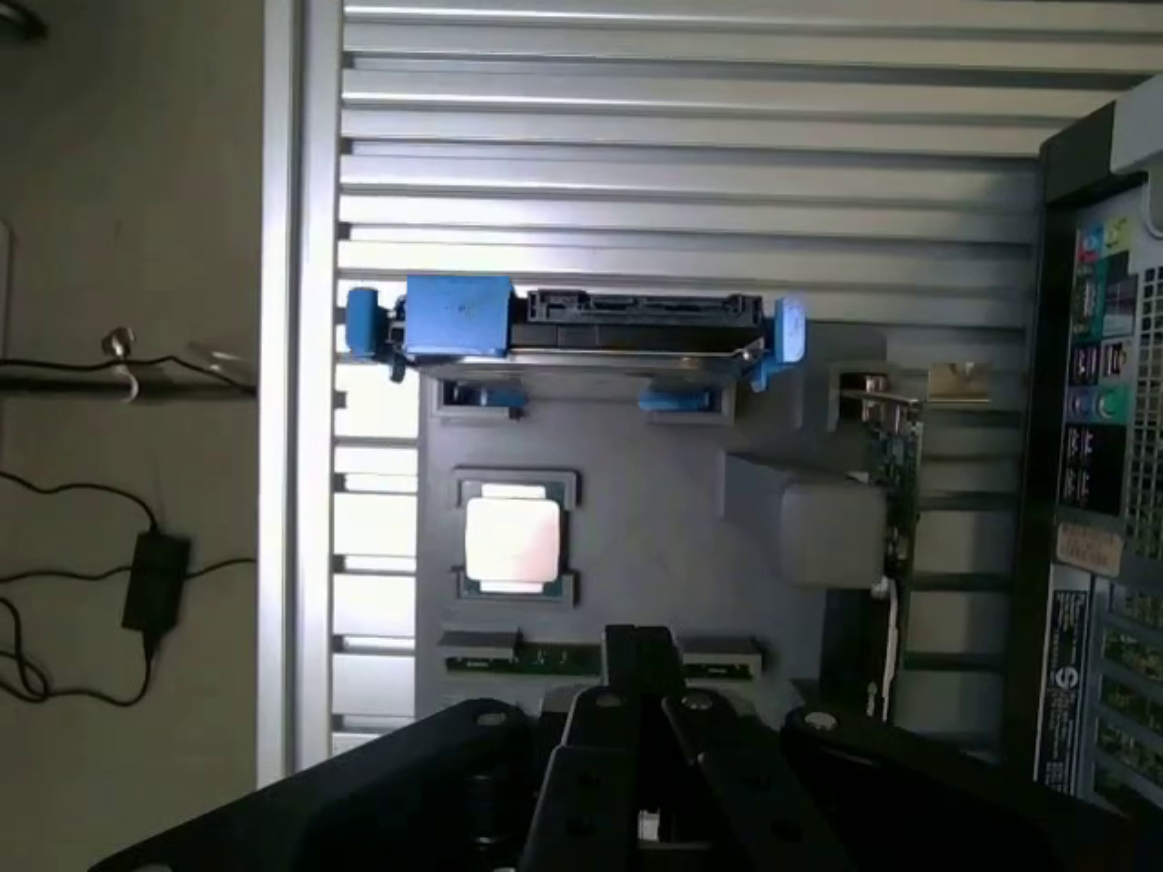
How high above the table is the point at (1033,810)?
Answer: 25.3 centimetres
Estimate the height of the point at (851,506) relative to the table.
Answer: 13.9 centimetres
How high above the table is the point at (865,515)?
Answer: 13.9 centimetres
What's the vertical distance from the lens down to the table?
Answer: 33.6 centimetres
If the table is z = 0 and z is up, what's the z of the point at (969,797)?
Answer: 25.0 centimetres
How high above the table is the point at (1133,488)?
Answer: 5.6 centimetres
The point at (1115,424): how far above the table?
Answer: 4.5 centimetres
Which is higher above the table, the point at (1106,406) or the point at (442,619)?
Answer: The point at (1106,406)
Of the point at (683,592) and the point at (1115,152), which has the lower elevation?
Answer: The point at (683,592)
